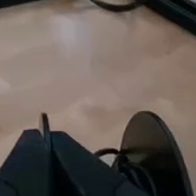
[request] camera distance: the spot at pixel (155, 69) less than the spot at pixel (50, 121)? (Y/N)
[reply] N
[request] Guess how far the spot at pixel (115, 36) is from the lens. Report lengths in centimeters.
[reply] ~52.5 cm
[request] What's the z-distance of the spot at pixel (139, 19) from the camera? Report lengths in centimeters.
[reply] ~60.0 cm
